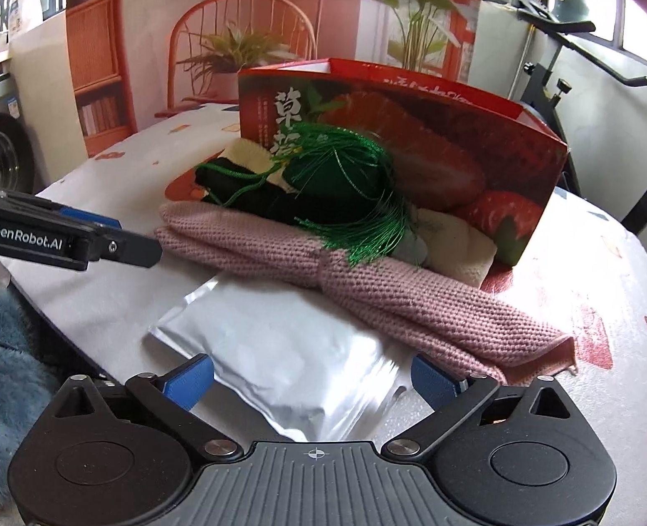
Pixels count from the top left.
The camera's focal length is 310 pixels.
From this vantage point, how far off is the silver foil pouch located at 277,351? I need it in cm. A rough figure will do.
17 cm.
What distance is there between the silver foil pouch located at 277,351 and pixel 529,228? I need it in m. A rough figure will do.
0.23 m.
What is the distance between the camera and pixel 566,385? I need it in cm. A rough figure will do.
16 cm.
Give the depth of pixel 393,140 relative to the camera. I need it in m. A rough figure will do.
0.24 m.
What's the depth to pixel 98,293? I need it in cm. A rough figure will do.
20 cm.
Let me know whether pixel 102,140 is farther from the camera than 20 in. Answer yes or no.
Yes.
